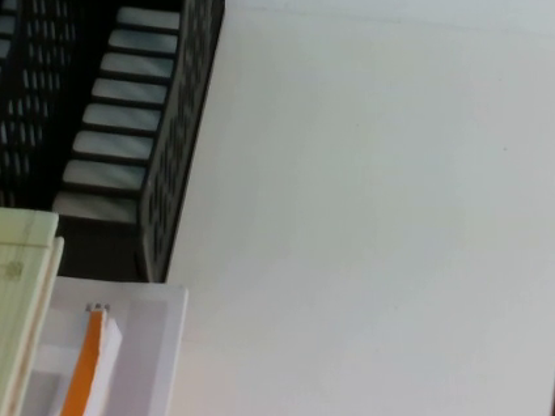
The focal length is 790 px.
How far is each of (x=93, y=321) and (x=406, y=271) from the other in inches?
8.16

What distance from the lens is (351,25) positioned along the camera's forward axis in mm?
564

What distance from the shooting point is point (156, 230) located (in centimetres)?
39.4

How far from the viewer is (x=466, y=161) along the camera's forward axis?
49.8 centimetres

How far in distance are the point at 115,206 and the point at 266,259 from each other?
9.4 centimetres

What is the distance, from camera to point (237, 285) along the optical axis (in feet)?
1.444

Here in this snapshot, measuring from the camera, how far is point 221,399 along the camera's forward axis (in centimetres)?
40.3

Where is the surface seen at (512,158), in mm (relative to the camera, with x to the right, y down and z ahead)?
(149, -31, 500)

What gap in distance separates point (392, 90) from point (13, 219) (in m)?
0.300

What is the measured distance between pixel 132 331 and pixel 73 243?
0.161 ft

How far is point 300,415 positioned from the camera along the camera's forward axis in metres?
0.399

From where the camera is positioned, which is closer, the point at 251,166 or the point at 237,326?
the point at 237,326

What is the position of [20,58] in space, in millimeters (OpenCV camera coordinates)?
(-131, -77, 411)

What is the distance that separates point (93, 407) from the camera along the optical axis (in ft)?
0.949

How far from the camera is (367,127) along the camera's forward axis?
511 millimetres

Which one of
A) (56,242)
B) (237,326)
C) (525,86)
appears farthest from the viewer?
(525,86)

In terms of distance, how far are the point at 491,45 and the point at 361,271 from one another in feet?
0.704

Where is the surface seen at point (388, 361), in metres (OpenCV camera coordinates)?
(0.058, 0.081, 0.418)

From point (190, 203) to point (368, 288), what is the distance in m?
0.116

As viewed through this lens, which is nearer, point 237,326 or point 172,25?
point 237,326

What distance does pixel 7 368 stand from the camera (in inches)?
10.56

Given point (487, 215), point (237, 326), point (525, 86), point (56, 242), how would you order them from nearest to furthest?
point (56, 242)
point (237, 326)
point (487, 215)
point (525, 86)

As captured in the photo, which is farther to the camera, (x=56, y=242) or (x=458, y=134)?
(x=458, y=134)
